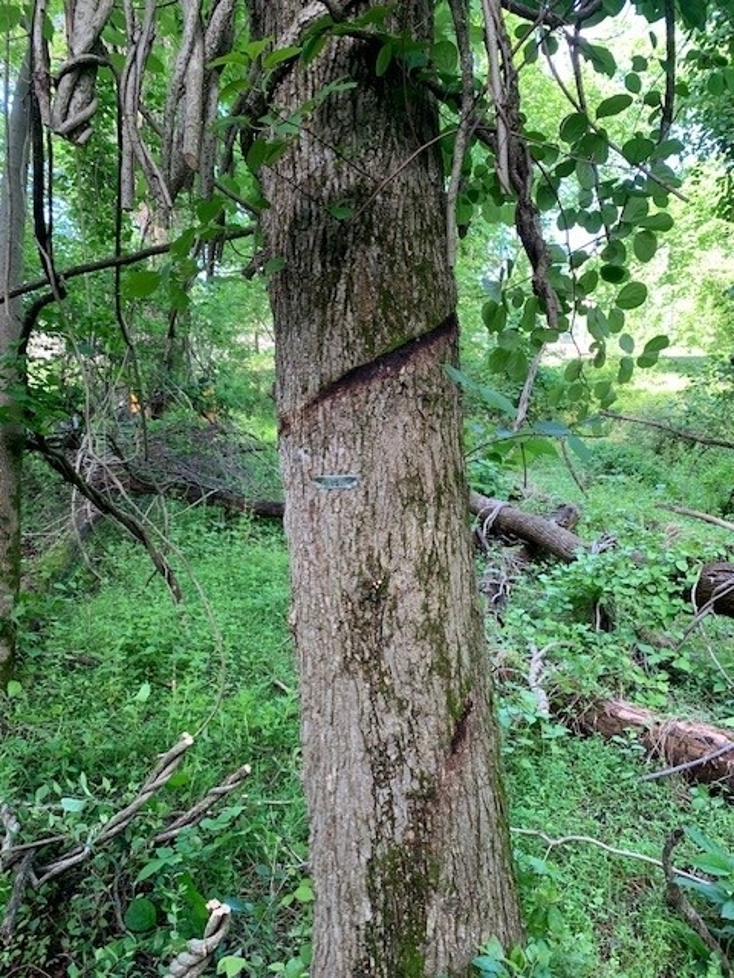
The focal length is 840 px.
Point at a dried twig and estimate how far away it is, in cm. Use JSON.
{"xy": [601, 847], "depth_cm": 224.0}
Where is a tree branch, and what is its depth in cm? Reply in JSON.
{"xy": [106, 509], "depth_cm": 250.0}
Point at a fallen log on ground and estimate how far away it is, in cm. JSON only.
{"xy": [526, 527], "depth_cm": 485.4}
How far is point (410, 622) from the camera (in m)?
1.371
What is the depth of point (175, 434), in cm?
517.9
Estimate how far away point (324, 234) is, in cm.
135.8
